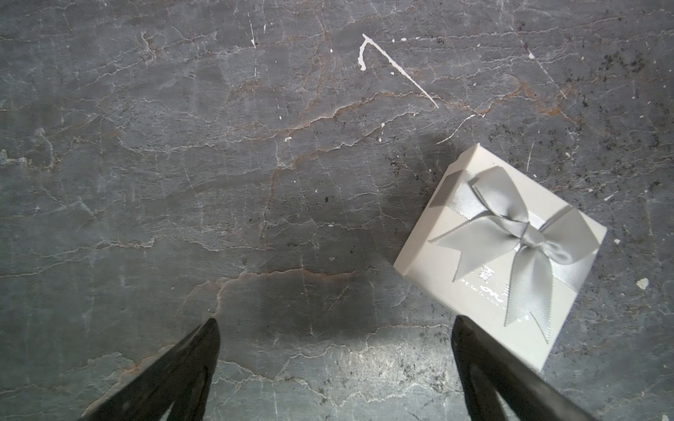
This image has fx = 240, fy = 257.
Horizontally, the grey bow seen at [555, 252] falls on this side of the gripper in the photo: right
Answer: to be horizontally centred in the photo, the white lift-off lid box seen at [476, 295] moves left.
